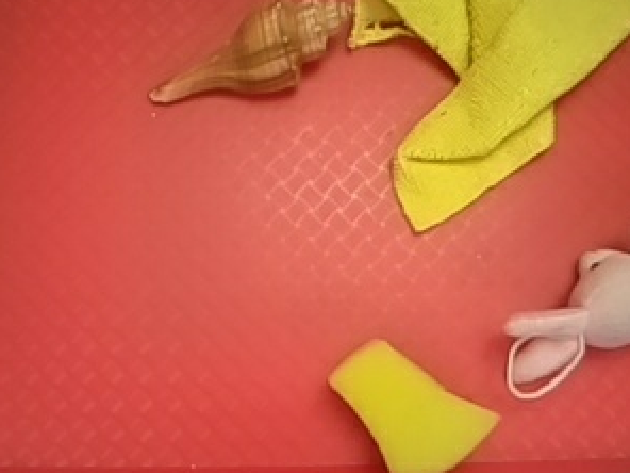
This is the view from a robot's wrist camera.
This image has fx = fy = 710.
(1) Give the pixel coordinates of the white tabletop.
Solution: Not found.
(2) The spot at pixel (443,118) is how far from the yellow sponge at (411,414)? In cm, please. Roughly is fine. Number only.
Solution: 12
